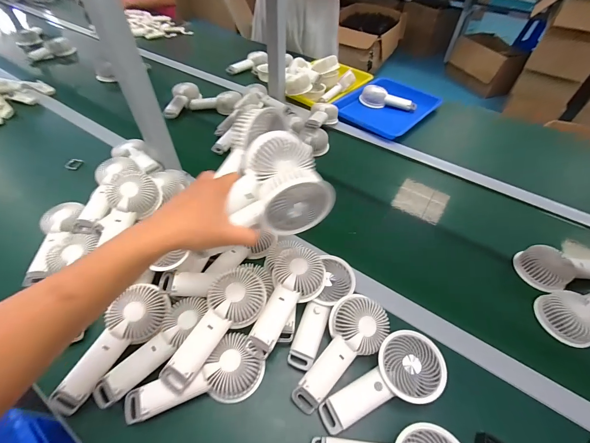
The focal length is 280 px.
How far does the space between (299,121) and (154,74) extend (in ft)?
2.353

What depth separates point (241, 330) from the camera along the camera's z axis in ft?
1.377

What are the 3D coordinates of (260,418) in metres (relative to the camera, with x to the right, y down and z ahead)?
(-0.048, 0.271, 0.385)

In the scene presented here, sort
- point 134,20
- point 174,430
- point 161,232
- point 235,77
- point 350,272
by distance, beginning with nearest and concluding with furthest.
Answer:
point 161,232 → point 174,430 → point 350,272 → point 235,77 → point 134,20

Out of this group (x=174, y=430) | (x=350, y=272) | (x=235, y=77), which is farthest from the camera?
(x=235, y=77)

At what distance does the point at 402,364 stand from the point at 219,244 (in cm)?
30.5

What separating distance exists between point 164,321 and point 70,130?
3.039ft

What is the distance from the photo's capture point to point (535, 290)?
1.685 ft

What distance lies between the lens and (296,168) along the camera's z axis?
0.357 metres

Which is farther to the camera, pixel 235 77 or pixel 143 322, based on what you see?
pixel 235 77

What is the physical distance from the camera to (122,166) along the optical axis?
58.3 cm

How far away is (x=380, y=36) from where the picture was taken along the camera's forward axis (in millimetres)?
2253

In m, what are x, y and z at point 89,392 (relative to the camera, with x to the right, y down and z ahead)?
(-0.280, 0.233, 0.381)

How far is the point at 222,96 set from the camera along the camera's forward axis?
34.45 inches

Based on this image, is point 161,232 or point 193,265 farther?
point 193,265

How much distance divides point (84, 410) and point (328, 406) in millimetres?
330

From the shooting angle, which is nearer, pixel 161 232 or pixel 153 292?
pixel 161 232

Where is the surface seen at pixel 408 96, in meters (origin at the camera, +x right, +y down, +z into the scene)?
(0.390, -0.427, 0.959)

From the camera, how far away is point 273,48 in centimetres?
77.5

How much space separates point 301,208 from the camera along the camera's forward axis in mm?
341

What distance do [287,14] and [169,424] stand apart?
4.261 feet

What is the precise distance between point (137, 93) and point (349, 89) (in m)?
0.686

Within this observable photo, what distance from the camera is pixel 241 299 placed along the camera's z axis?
16.09 inches
